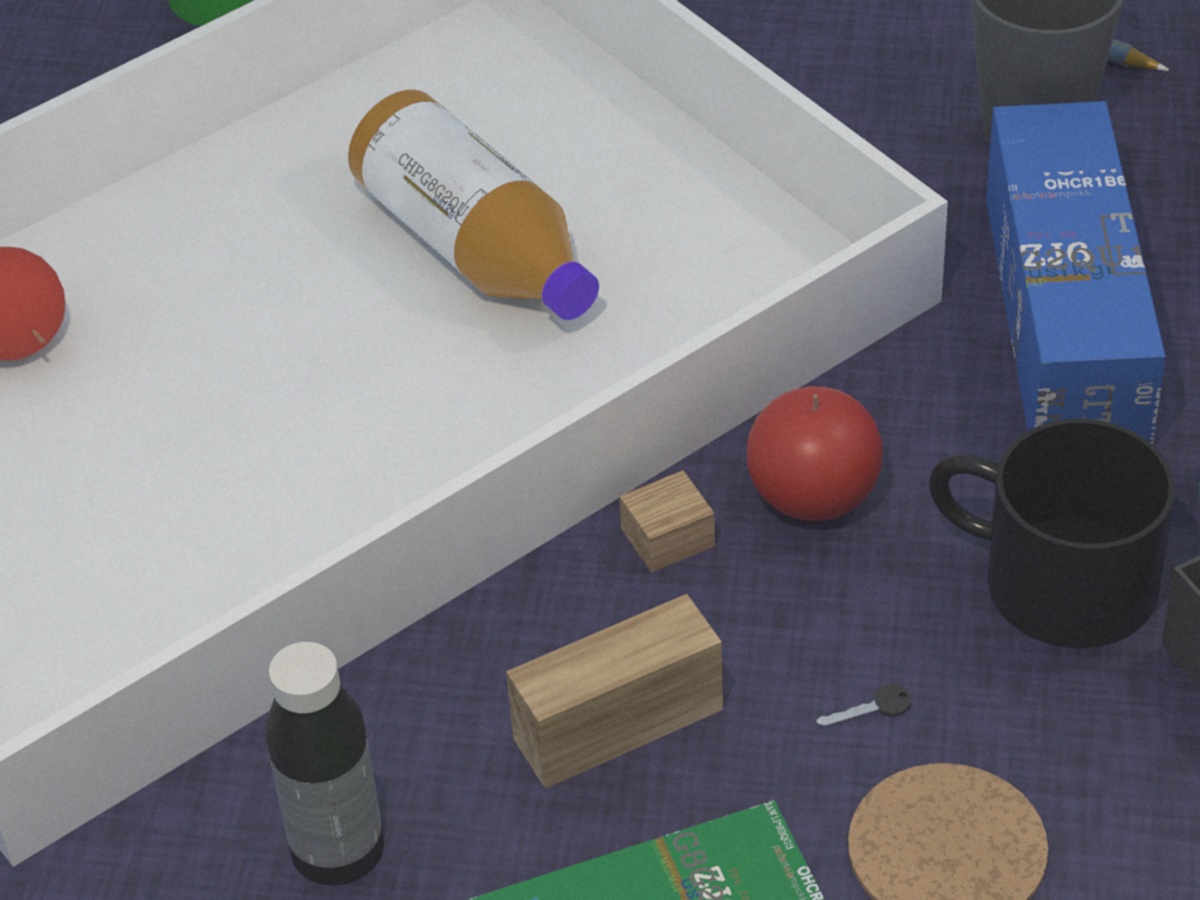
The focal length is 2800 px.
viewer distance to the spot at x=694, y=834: 131 centimetres
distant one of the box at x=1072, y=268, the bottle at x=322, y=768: the box
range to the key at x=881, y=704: 138 centimetres
